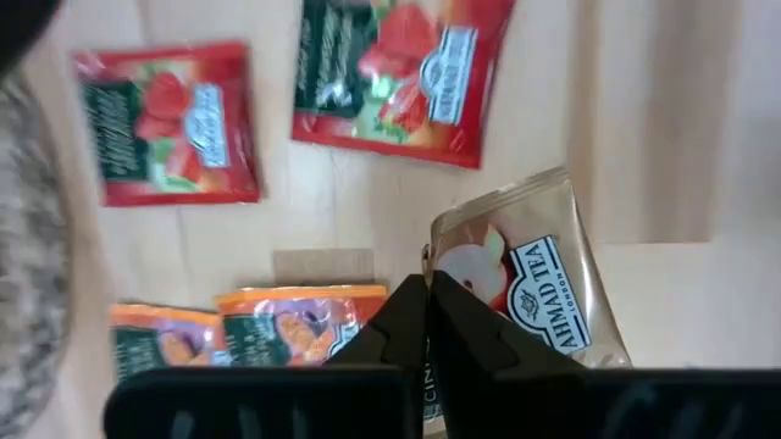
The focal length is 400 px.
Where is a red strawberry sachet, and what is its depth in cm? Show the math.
Position in the image: (164, 95)
Opposite edges: (161, 49), (171, 202)
Span in pixels = sqrt((171 - 161)^2 + (202 - 49)^2) = 153 px
Physical span: about 6.3 cm
Depth = focal length * physical span / span in pixels = 400 * 6.3 / 153 = 16.5 cm
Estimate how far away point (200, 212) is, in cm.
17.5
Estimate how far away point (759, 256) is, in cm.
14.6
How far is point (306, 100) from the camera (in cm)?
15.4
